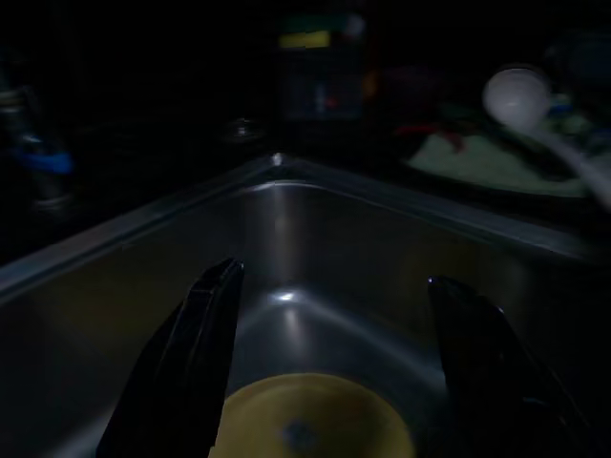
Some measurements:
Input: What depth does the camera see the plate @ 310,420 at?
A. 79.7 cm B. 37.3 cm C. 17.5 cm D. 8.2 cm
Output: B
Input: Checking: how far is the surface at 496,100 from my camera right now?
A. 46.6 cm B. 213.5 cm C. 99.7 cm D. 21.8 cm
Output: A
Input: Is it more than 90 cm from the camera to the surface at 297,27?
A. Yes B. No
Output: B
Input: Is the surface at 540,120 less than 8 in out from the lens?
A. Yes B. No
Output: B
